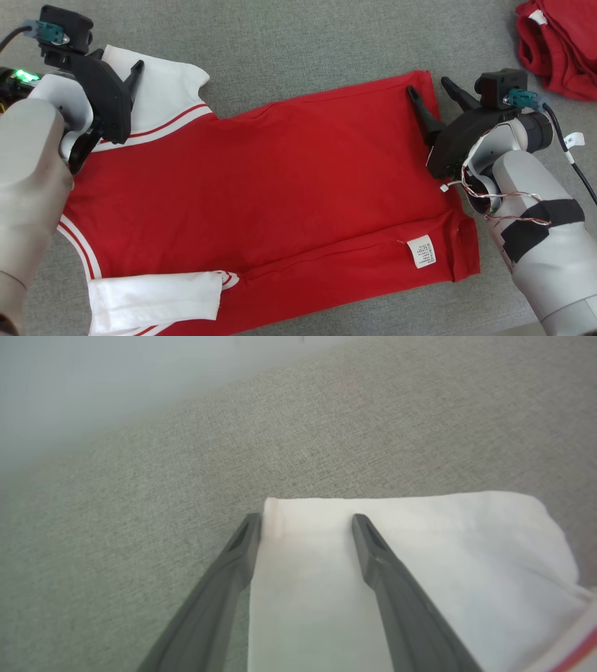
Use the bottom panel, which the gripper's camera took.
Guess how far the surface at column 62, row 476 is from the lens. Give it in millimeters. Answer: 117 millimeters.
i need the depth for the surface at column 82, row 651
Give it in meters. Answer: 0.083 meters.
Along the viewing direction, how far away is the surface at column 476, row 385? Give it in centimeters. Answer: 14.4 centimeters.
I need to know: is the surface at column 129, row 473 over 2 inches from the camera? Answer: Yes.
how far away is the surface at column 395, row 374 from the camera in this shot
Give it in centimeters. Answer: 14.8 centimeters.
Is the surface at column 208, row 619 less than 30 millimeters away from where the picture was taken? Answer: No.
